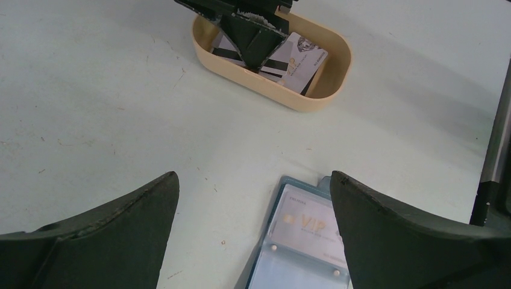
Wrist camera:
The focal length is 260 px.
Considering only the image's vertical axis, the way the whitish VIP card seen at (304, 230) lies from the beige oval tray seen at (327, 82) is down.
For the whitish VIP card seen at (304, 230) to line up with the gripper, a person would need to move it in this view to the left.
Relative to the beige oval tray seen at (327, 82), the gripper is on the left.
